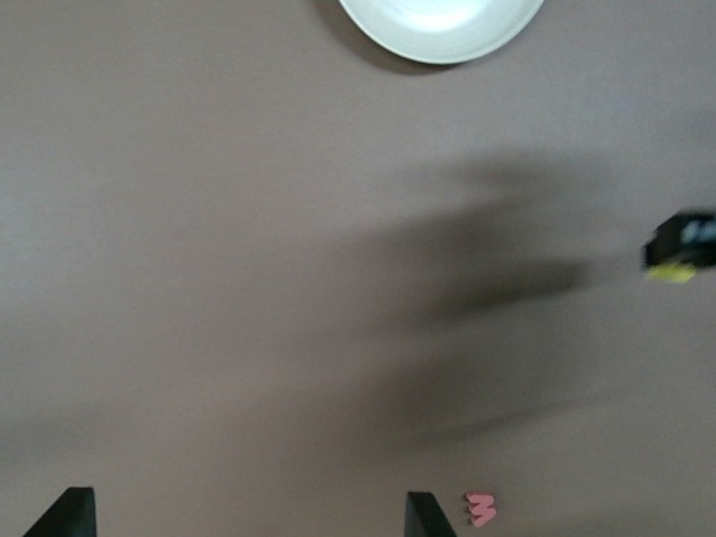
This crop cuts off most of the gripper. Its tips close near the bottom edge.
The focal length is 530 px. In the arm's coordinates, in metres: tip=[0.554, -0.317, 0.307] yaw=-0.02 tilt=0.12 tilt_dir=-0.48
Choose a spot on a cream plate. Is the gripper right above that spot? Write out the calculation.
Cream plate: at (443, 12)
Spot straight below the gripper: (237, 340)
Offset right in the picture ≈ 0.181 m
Offset up in the picture ≈ 0.273 m
Picture right, in the arm's axes = (cos(yaw), sin(yaw)) = (cos(-0.02), sin(-0.02)) = (1.000, -0.020)
Picture up, in the arm's axes = (-sin(yaw), cos(yaw)) = (0.020, 1.000)
Move = offset right × picture right + offset up × picture up = 0.181 × (1.000, -0.020) + 0.273 × (0.020, 1.000) = (0.186, 0.269) m
Target = tip + move = (0.554, -0.317) + (0.186, 0.269) = (0.740, -0.048) m
Length of the move = √(0.186² + 0.269²) = 0.327 m
Lined up (within 0.02 m)? 0.327 ≥ 0.02, so no
